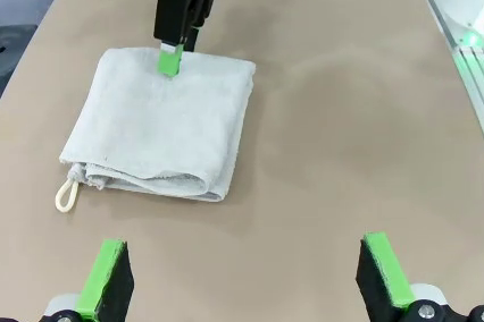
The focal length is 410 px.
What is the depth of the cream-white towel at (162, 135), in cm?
43.5
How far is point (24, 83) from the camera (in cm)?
49.2
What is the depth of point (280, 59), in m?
0.499
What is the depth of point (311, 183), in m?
0.395
